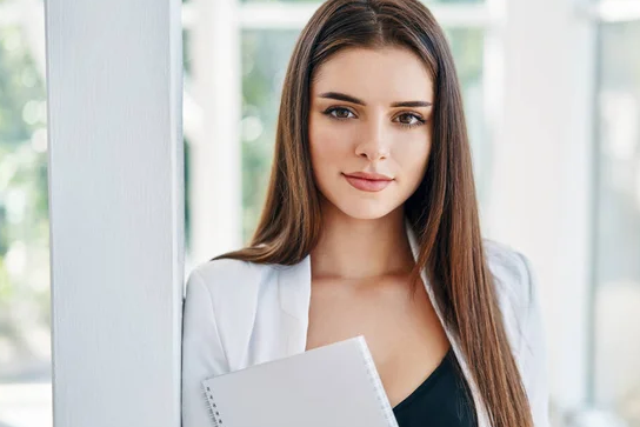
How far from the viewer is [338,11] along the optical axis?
1.38m

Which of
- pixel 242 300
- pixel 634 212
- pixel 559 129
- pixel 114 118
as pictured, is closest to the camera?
pixel 114 118

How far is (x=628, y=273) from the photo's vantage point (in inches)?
105

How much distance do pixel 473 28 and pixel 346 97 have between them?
2.42 metres

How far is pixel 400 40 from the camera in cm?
134

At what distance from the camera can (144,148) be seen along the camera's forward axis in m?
1.07

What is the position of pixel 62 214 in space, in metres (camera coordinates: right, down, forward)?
(-0.32, 0.00, 1.08)

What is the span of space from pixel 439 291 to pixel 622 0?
1585 mm

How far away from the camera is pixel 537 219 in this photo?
132 inches

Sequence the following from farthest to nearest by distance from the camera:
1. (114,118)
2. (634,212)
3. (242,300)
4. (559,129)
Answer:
(559,129) > (634,212) > (242,300) > (114,118)

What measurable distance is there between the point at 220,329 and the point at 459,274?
42 cm

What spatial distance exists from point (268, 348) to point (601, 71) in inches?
86.4

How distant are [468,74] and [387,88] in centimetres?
241

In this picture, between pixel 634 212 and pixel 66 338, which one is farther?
pixel 634 212

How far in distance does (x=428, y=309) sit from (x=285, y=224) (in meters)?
0.29

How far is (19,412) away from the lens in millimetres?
3282

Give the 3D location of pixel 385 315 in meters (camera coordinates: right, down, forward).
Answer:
(0.11, 0.17, 1.46)

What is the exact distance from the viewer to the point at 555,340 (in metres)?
3.24

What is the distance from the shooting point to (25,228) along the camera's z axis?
358 cm

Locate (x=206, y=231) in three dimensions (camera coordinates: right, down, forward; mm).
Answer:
(-469, 73, 3539)

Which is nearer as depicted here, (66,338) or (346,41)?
(66,338)

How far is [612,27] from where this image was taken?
2910 millimetres
